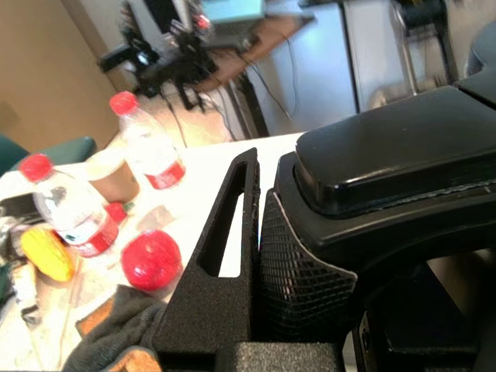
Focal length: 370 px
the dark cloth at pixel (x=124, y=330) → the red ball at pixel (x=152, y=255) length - 0.09 m.
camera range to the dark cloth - 0.44 m.
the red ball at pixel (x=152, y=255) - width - 0.08 m.
